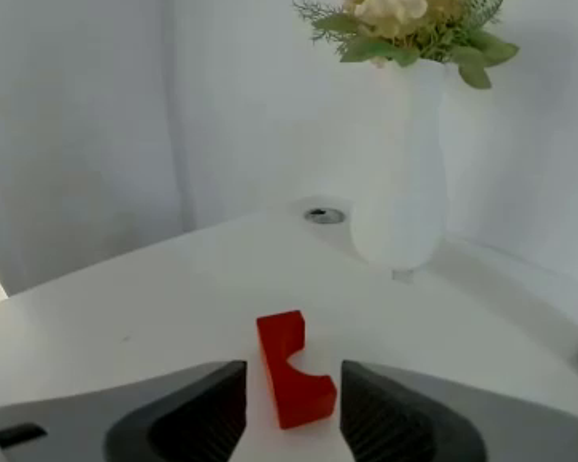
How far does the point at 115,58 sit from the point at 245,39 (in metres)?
0.836

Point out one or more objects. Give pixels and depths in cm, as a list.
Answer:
- red toy block [292, 371]: 11.2 cm

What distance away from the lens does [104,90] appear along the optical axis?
2.904ft

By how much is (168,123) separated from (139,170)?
28.4 centimetres

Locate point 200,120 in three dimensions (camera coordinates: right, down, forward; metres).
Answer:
(-0.335, -0.420, 0.847)

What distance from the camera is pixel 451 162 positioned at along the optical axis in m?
0.301

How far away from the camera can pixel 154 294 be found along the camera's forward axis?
218 millimetres

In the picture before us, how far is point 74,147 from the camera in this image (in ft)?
2.786

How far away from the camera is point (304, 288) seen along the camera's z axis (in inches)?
8.90

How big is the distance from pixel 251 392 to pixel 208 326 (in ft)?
0.231

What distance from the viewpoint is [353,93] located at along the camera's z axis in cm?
38.4

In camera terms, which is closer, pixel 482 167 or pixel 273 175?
pixel 482 167

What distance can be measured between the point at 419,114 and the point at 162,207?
3.940 feet

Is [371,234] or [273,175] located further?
[273,175]

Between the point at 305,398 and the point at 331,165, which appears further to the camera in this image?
the point at 331,165

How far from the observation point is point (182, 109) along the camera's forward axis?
949 millimetres

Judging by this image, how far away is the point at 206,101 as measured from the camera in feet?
2.543

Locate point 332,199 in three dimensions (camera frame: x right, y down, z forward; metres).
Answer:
(0.088, -0.064, 0.475)
